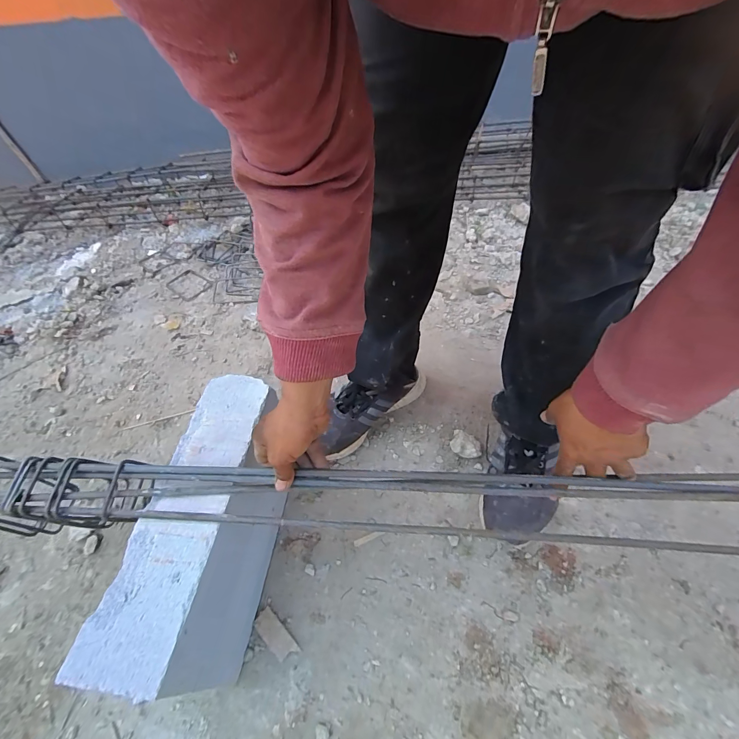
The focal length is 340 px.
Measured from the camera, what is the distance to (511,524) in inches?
19.82

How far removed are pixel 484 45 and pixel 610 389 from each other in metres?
0.34

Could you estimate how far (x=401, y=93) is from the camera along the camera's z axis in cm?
32.4

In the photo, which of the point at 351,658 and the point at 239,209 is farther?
the point at 239,209

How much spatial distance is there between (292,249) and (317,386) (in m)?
0.13

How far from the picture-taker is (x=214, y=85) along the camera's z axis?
182 mm

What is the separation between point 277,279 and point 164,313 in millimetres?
830

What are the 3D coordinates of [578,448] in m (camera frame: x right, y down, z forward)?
(0.212, 0.080, 0.351)

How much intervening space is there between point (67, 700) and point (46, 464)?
1.024 feet

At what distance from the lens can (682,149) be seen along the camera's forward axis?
25.9cm

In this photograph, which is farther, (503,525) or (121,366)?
(121,366)

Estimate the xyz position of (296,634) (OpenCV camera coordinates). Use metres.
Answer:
(-0.101, 0.370, 0.481)

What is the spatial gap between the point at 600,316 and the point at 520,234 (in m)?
0.81

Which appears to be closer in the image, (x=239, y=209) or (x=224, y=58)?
(x=224, y=58)

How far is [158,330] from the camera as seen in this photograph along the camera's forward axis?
0.91 meters

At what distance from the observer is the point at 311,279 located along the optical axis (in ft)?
0.93

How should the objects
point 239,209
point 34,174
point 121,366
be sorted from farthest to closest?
point 34,174
point 239,209
point 121,366

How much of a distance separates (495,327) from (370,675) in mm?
712

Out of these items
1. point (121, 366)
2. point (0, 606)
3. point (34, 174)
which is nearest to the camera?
point (0, 606)

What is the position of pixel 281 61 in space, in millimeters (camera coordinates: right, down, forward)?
(-44, -156, 174)

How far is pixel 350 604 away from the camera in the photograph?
19.65 inches

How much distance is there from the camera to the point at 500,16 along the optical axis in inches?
6.69

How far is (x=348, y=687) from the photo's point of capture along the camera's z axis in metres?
0.44
